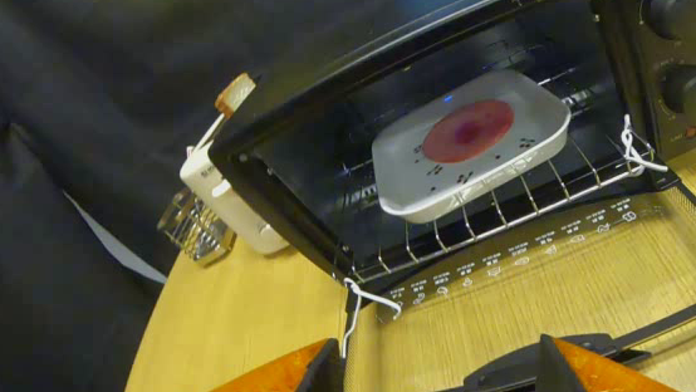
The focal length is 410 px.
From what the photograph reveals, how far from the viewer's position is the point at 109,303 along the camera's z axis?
847mm

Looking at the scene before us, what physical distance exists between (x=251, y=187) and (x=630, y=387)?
247 mm

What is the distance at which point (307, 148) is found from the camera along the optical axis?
341 millimetres

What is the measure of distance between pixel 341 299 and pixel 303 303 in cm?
4.6

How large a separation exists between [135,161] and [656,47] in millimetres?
957

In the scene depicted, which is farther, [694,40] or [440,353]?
[440,353]

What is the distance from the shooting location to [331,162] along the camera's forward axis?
37.5 cm

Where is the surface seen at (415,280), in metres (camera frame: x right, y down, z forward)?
(0.051, 0.077, 0.318)

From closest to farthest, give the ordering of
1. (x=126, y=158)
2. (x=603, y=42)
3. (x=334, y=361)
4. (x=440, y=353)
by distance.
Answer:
(x=334, y=361)
(x=603, y=42)
(x=440, y=353)
(x=126, y=158)

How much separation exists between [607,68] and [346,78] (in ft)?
0.538

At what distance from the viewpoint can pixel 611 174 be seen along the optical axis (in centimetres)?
23.0

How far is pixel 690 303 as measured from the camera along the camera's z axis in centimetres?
17.0

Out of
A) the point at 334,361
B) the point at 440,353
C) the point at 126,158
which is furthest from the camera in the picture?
the point at 126,158

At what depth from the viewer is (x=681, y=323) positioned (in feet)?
0.468

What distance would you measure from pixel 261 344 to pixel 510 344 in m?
0.242

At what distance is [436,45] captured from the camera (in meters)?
0.201

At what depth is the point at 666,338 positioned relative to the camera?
16.7 cm

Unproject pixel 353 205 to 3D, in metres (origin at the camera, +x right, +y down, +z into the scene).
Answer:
(0.005, 0.009, 0.357)

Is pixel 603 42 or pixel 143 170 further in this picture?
pixel 143 170

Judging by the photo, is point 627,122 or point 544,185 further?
point 544,185

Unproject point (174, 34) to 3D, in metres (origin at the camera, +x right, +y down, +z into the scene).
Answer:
(-0.350, -0.339, 0.683)

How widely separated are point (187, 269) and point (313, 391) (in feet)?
1.808

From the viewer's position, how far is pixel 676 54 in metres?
0.178
